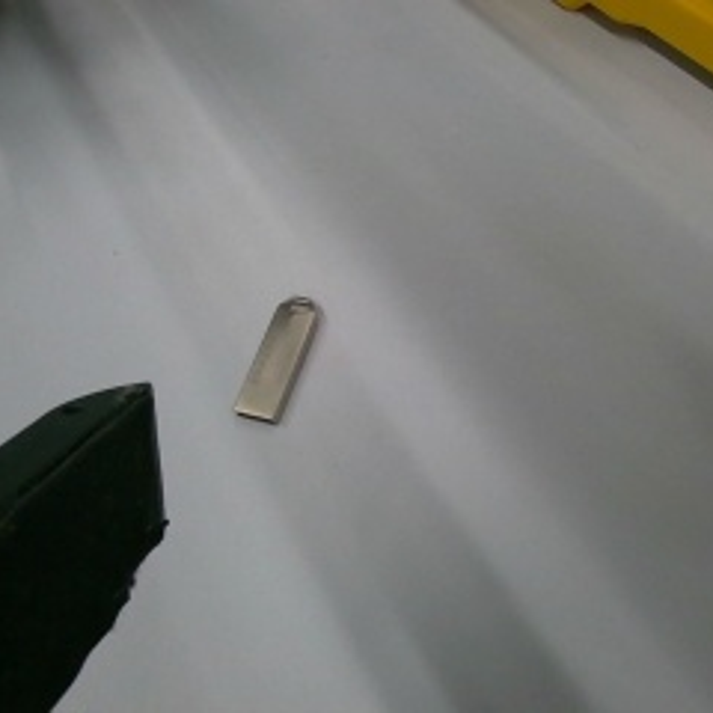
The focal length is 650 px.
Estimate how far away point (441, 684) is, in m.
0.143
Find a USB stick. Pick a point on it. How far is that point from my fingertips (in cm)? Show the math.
Where the fingertips would meet: pixel (460, 393), depth ≈ 11.2 cm
USB stick: pixel (277, 360), depth ≈ 18.3 cm
Forward = object depth - fingertip depth = 18.3 - 11.2 = 7.1 cm
Right of the fingertips ≈ -4.6 cm
Down from the fingertips ≈ -0.5 cm
Straight-line distance = √(forward² + right² + down²) = √(7.1² + (-4.6)² + (-0.5)²) = 8.5 cm
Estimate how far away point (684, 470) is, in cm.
15.6
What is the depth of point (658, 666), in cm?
13.9
